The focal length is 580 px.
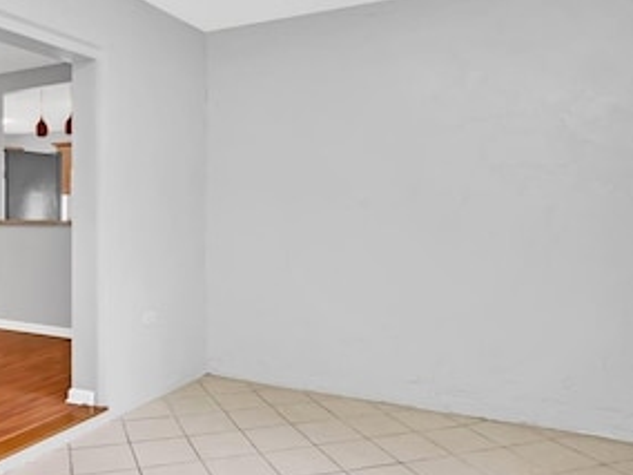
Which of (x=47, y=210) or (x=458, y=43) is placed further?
(x=47, y=210)

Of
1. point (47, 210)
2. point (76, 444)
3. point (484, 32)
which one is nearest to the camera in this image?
point (76, 444)

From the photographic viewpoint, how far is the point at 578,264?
3369mm

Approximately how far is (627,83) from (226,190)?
241 cm

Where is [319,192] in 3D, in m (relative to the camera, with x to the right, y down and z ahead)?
(-0.01, -0.30, 3.85)

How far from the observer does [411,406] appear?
373cm

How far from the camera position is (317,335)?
393 centimetres

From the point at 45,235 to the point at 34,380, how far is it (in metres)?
1.82

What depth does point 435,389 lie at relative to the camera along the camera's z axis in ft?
12.1

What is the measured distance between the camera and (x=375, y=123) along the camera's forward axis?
370cm

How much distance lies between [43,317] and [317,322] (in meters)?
2.79

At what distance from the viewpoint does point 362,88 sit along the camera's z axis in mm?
3714

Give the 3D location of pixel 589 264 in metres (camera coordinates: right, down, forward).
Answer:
(1.39, 0.13, 3.35)

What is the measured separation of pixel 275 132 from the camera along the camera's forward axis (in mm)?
3925

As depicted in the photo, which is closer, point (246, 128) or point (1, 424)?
point (1, 424)

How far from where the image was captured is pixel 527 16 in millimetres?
3381

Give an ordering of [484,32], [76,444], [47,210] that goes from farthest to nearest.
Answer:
[47,210] → [484,32] → [76,444]

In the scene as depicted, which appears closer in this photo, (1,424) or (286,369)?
(1,424)

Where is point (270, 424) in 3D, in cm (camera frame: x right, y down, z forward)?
(-29, 105, 333)

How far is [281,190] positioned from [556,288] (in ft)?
5.60

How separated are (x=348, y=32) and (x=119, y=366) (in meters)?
2.52

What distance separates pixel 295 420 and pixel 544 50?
2487 mm

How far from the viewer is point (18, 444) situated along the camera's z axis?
2.65 metres
